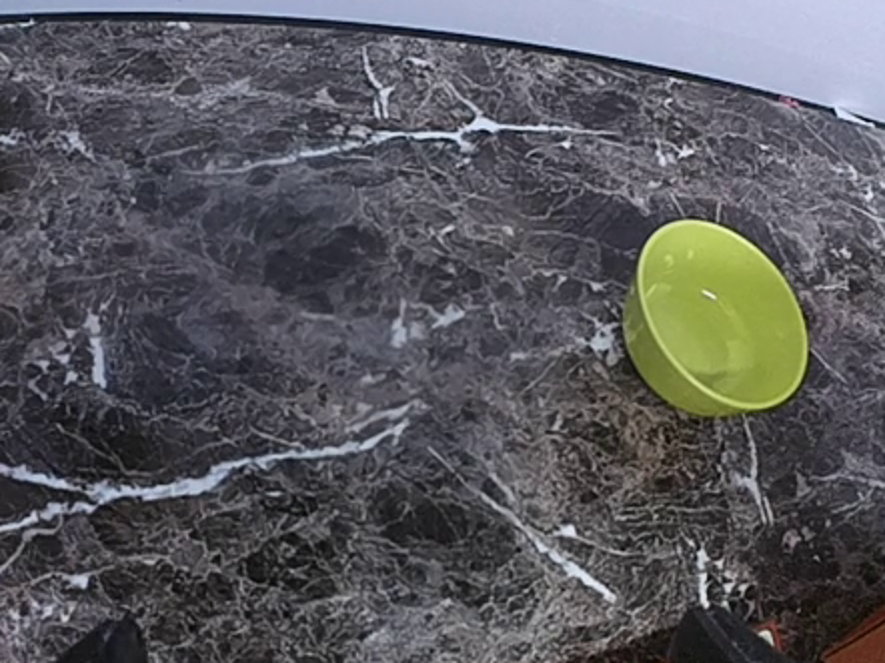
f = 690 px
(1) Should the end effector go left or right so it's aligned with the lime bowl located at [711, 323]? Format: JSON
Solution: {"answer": "right"}
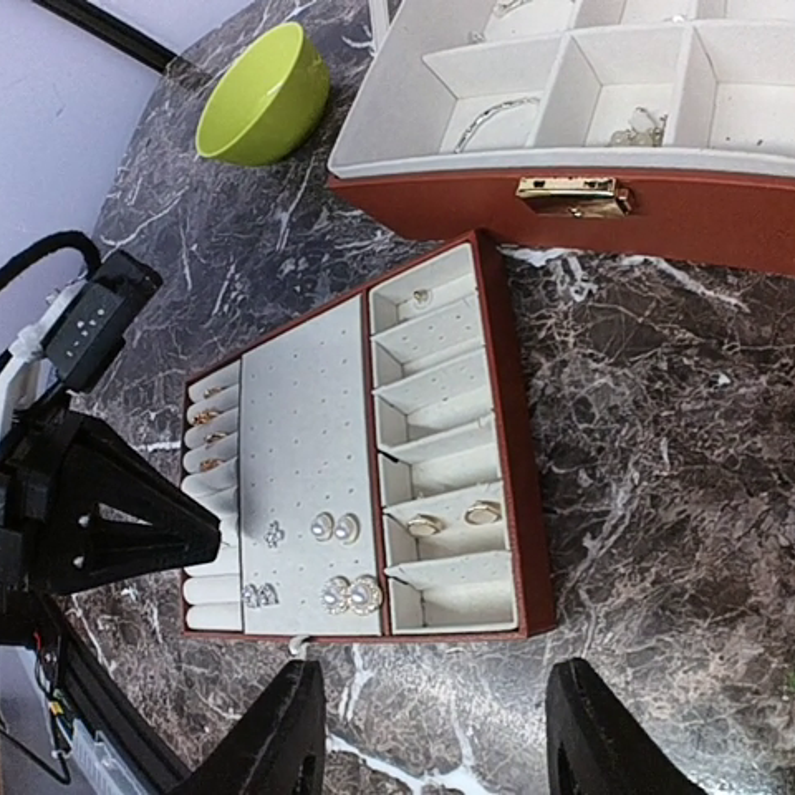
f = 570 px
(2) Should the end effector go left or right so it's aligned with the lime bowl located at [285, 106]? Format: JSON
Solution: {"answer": "left"}
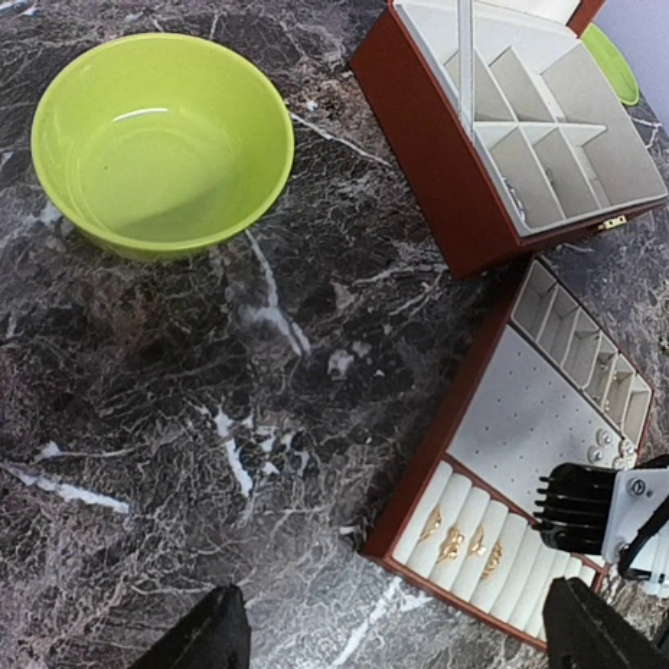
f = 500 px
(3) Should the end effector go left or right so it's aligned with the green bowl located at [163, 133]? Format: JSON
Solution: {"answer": "left"}
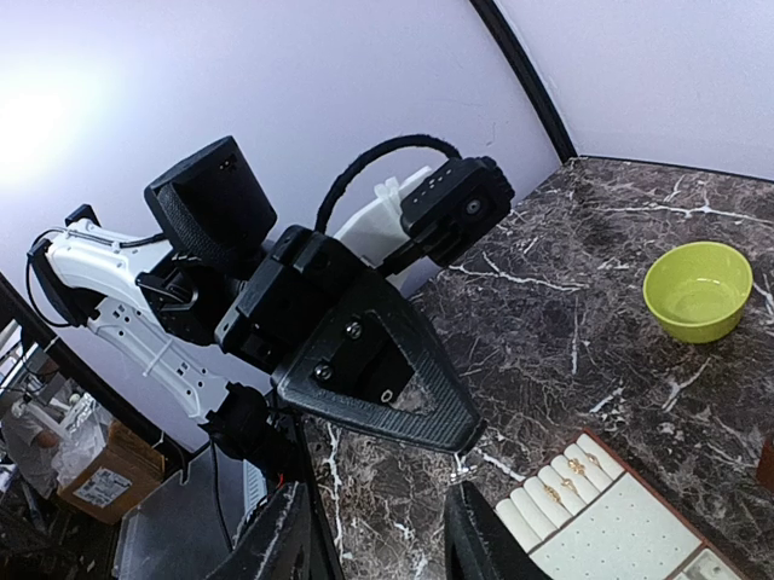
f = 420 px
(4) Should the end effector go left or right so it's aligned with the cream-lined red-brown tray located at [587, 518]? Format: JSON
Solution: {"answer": "right"}
